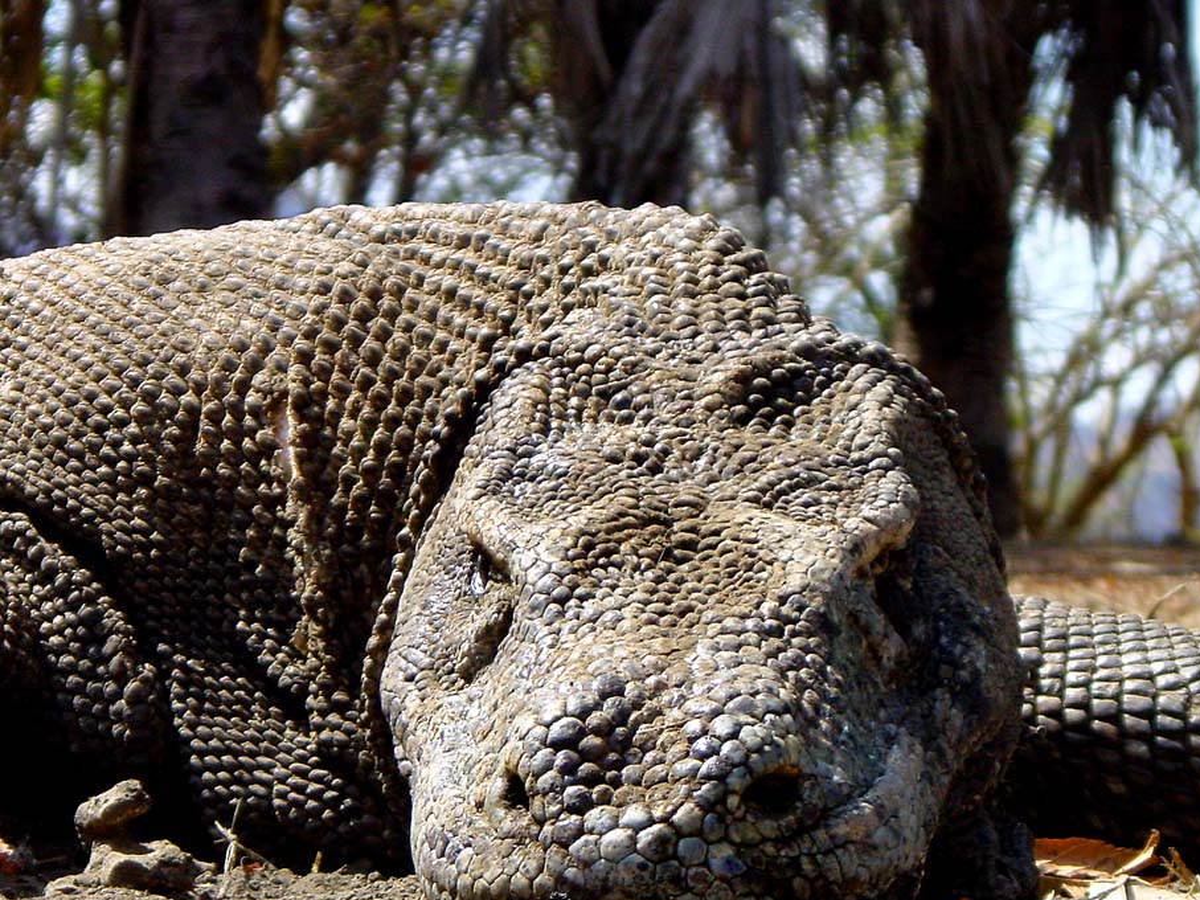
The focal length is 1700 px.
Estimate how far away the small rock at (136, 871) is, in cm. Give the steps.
Opposite edges: (89, 857), (202, 872)
Physical size ≈ 20.4 cm
Apparent size = √((202 − 89)² + (872 − 857)²) = 114 px
Depth = focal length × physical size ÷ apparent size = 1700 × 20.4 ÷ 114 = 304.2 cm
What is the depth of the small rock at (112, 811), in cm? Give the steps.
Opposite edges: (75, 831), (148, 793)
Physical size ≈ 16.1 cm
Apparent size = √((148 − 75)² + (831 − 793)²) = 82 px
Depth = focal length × physical size ÷ apparent size = 1700 × 16.1 ÷ 82 = 333.8 cm
